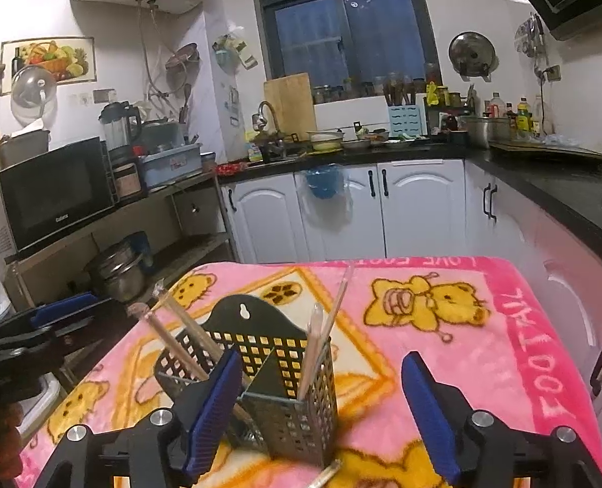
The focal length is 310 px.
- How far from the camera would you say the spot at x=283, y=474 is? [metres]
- about 0.249 metres
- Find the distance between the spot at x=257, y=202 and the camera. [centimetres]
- about 163.4 centimetres
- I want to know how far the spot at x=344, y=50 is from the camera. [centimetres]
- about 178.7 centimetres
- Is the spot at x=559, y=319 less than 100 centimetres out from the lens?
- yes
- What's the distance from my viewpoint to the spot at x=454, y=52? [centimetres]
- about 143.5 centimetres
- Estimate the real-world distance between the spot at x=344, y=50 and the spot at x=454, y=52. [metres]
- about 0.726 metres
